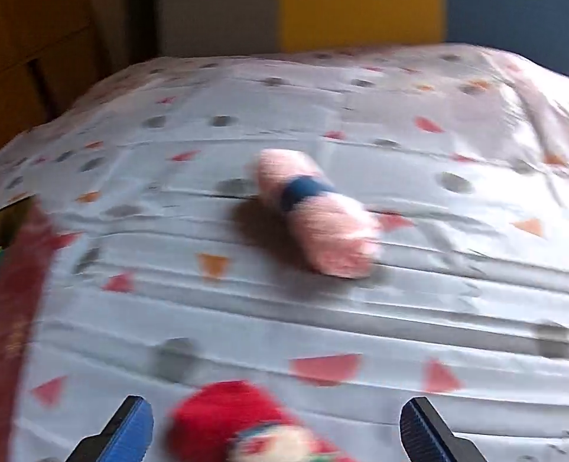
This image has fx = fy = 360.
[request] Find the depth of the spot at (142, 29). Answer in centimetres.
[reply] Estimated at 95.5 cm.
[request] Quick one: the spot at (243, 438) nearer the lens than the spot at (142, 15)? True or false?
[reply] True
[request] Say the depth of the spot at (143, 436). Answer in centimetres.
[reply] I'd estimate 9.2 cm.
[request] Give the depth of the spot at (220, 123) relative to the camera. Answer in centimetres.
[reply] Roughly 45.2 cm.
